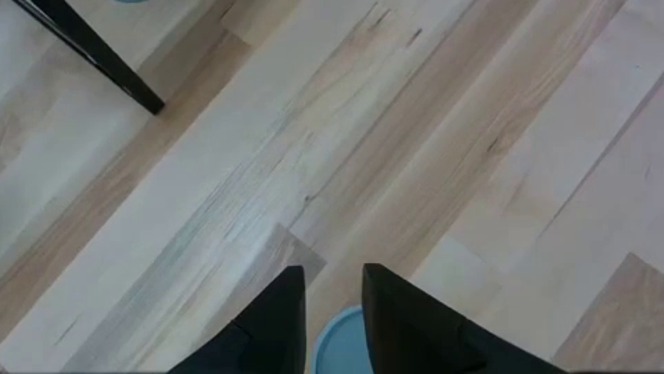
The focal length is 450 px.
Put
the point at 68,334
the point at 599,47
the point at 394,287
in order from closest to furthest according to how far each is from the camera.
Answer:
the point at 394,287
the point at 68,334
the point at 599,47

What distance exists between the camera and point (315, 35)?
12.57 inches

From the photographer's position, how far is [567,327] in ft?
0.869

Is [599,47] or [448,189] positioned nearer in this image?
[448,189]

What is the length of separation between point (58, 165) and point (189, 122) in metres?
0.099

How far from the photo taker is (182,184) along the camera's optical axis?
0.295 meters

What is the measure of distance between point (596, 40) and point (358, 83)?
0.513ft

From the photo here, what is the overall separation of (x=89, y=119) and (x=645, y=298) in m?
0.372

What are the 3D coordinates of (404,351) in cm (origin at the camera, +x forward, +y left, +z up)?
(7.6, -1.2, -2.8)

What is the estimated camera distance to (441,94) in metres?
0.305

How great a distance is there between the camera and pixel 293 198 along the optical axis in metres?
0.290

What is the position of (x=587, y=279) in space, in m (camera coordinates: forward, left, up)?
(0.271, -0.147, -0.054)

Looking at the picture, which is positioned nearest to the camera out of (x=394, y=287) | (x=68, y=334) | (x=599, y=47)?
(x=394, y=287)

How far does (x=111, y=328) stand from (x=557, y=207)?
288 mm

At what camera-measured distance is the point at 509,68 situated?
30.8 cm

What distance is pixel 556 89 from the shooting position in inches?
11.93

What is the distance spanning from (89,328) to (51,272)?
0.048m

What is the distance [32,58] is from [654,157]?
431 millimetres

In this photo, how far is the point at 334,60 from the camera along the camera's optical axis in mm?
314

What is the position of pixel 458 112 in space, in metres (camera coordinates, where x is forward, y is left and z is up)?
(0.301, -0.081, 0.048)

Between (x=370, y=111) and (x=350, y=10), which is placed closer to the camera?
(x=370, y=111)

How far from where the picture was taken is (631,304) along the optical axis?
10.52 inches

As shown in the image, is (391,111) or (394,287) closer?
(394,287)
